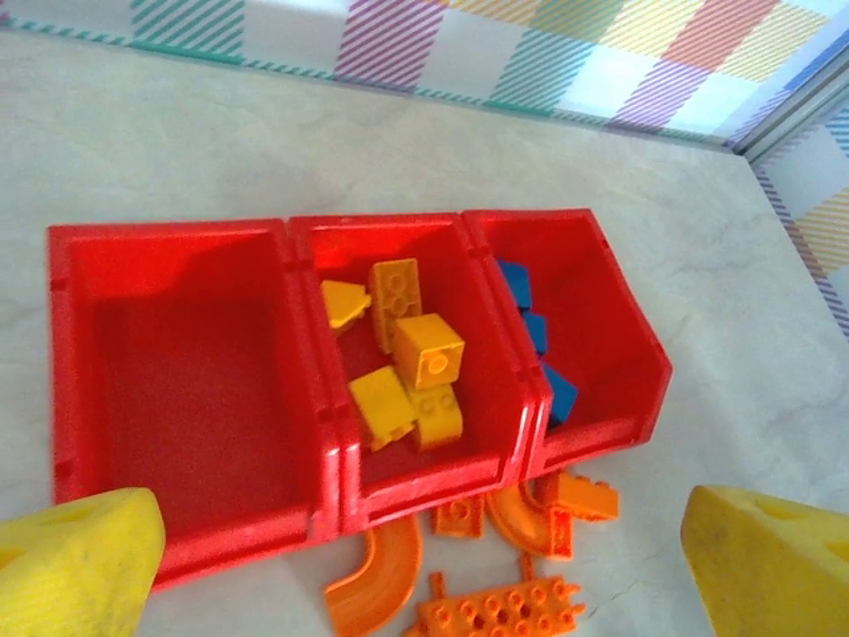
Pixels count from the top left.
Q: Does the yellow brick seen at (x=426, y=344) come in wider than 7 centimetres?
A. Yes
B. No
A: B
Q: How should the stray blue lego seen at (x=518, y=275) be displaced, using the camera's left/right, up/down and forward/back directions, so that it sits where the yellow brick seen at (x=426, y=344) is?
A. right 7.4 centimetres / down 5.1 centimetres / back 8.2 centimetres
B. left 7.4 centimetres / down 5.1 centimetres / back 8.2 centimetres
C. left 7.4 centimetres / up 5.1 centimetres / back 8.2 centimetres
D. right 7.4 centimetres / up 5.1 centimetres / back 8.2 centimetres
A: B
